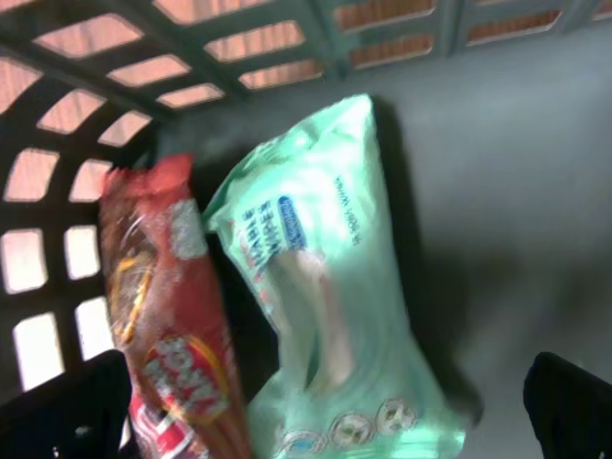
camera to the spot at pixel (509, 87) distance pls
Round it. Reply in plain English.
Maybe 0.14 m.
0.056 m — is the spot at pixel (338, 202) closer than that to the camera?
no
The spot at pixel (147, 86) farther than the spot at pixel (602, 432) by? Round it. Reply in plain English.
Roughly 0.07 m farther from the camera.
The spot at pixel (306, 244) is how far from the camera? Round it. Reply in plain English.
Approximately 0.13 m.
